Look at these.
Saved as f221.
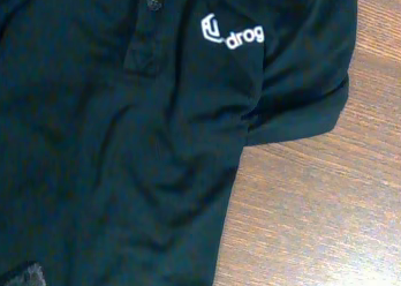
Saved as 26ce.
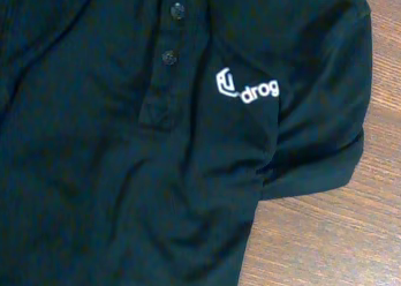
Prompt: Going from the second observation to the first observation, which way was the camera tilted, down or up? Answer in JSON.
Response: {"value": "down"}

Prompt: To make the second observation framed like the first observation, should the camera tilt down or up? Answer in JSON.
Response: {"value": "down"}

